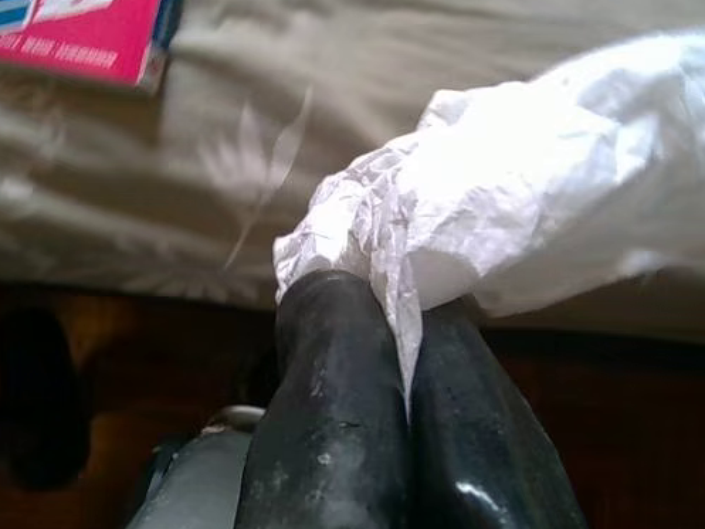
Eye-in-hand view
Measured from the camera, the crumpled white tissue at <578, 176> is 80mm away.
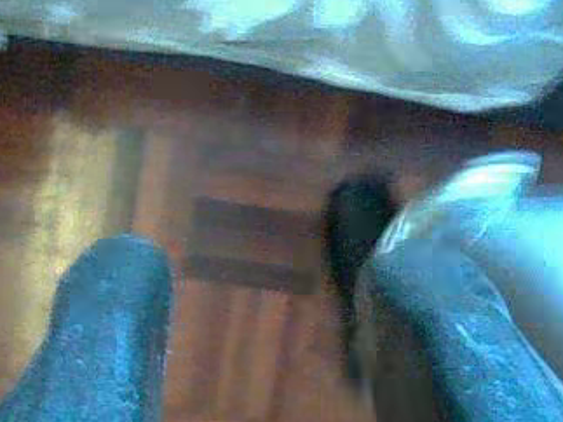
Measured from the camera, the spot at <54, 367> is 64mm away.
